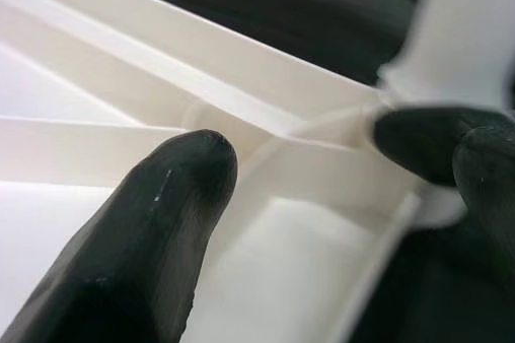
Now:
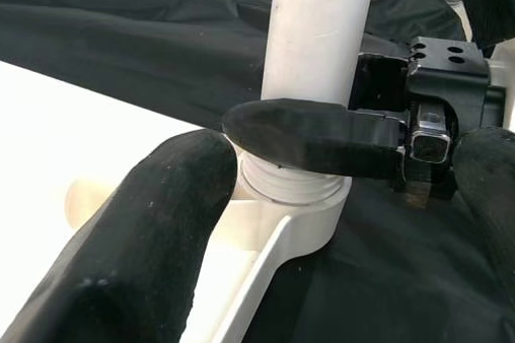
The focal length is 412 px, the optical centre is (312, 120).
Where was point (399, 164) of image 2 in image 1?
moved
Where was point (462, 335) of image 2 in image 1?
out of view
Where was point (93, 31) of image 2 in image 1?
out of view
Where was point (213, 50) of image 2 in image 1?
out of view
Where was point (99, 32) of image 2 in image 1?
out of view
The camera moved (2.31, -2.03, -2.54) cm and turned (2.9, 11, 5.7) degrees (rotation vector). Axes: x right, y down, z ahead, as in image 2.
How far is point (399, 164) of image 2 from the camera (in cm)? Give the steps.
In image 1: it moved, so can't triangulate
Depth ~ 14.7 cm
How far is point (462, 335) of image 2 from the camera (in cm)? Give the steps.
In image 1: out of view, so can't triangulate
Depth ~ 18.5 cm
